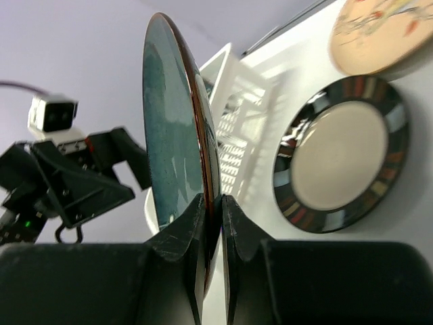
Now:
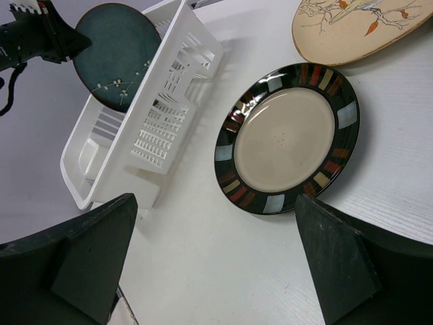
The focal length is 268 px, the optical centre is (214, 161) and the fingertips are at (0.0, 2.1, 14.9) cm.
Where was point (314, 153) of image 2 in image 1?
[369, 162]
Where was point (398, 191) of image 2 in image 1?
out of view
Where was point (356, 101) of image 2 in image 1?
[402, 102]
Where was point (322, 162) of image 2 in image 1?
[379, 170]
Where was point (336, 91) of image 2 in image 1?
[381, 96]
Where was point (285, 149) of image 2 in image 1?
[340, 164]
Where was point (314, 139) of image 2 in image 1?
[368, 149]
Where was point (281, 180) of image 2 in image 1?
[339, 196]
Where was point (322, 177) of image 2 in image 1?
[380, 186]
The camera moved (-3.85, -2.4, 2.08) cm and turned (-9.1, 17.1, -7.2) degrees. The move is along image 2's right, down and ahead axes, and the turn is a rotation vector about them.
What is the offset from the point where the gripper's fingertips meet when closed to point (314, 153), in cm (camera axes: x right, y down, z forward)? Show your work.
Same point in image 1: (369, 162)
Lens distortion: small
Without the rotation = (369, 162) rotated by (9.1, -17.1, 7.2) degrees = (278, 134)
Shift in x = 278 − 314 = -36 px
Pixels from centre = 278 − 214 = 64 px
Depth = (focal length × move right − pixels from centre × move ahead) ÷ shift = (268 × (-3.85) − 64 × 2.08) ÷ (-36) = (-1031.8 − 133.12) ÷ (-36) = -1164.92 ÷ (-36) = 32.4 cm
Right of the camera = (x − centre x) × depth ÷ focal length = (314 − 214) × 32.4 ÷ 268 = 12.1 cm
Down from the camera = (y − centre y) × depth ÷ focal length = (153 − 161) × 32.4 ÷ 268 = -1.0 cm
Offset = (right, down, depth) − fingertips = (12.1, -1.0, 32.4) − (0.0, 2.1, 14.9) = (12.1, -3.1, 17.5) cm
Would closing now pinch that exact spot? no
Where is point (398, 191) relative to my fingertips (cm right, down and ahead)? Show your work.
Same point in image 1: out of view, so can't triangulate
Estimated depth ≈ 26.0 cm
Right of the camera ≈ 18.1 cm
Down from the camera ≈ 2.9 cm
Offset = (right, down, depth) − fingertips = (18.1, 2.9, 26.0) − (0.0, 2.1, 14.9) = (18.1, 0.8, 11.1) cm
Would closing now pinch that exact spot? no
